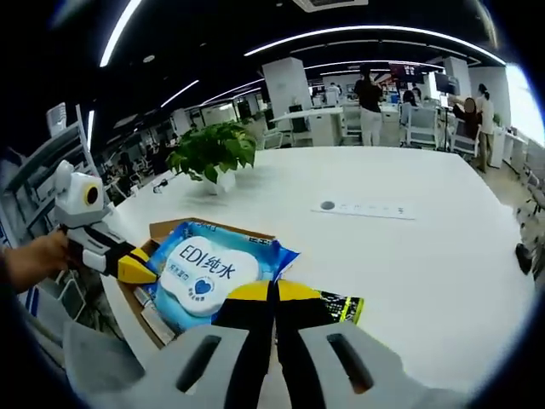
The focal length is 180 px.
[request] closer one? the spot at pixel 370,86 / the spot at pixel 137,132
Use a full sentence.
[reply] Of the spot at pixel 137,132 and the spot at pixel 370,86, the one nearer the lens is the spot at pixel 370,86.
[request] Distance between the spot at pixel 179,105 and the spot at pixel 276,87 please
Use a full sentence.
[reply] The distance from the spot at pixel 179,105 to the spot at pixel 276,87 is 3.61 m.
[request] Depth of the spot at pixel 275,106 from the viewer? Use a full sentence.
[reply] Relative to the camera, the spot at pixel 275,106 sits at a depth of 5.24 m.
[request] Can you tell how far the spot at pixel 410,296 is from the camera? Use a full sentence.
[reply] Judging by eye, the spot at pixel 410,296 is 0.21 m from the camera.
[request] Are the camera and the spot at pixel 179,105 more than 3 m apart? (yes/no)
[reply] Yes.
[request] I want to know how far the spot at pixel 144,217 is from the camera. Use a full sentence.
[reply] The distance between the lens and the spot at pixel 144,217 is 0.75 m.
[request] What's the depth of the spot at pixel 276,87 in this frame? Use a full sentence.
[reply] The distance from the camera to the spot at pixel 276,87 is 4.90 m.
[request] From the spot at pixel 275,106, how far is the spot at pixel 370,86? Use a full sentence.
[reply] The segment joining the spot at pixel 275,106 and the spot at pixel 370,86 has a length of 3.96 m.
